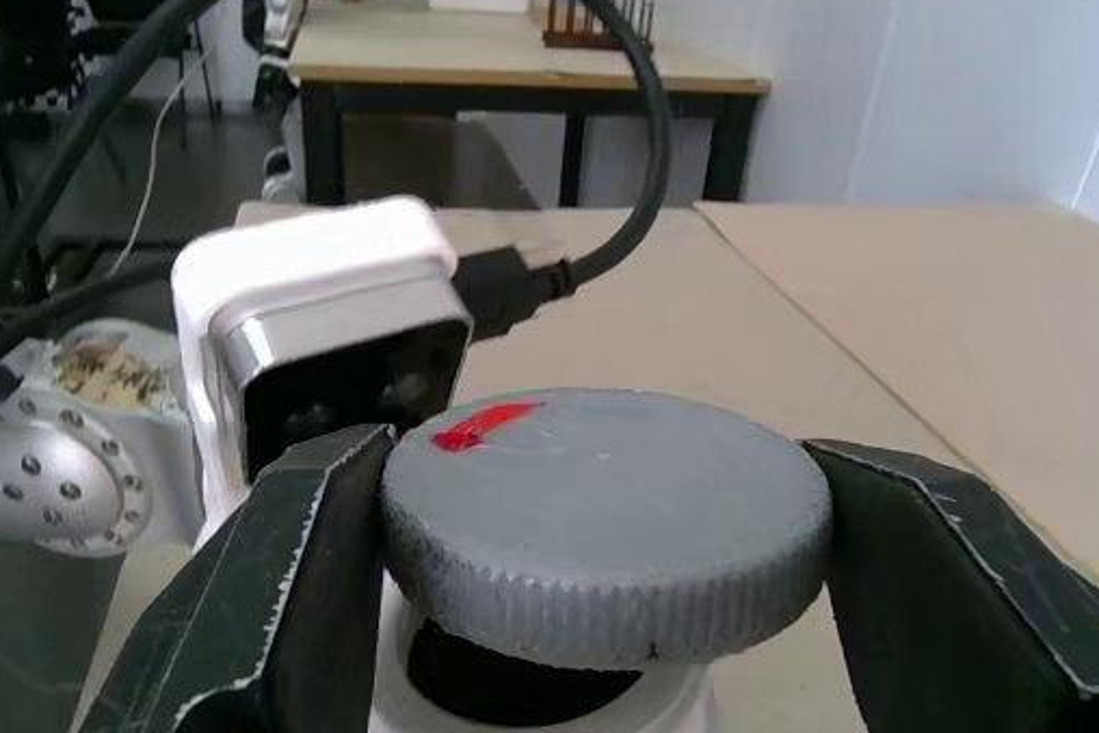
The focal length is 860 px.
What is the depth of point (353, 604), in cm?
8.0
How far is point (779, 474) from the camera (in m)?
0.094
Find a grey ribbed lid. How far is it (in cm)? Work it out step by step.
Pixel: (576, 528)
Edge pixels: (388, 528), (829, 528)
Apparent size = 829 - 388 = 441 px
Real size ≈ 4.4 cm
Distance from the camera = focal length × real size / apparent size = 860 × 4.4 / 441 = 8.6 cm
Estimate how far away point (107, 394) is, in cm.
22.6
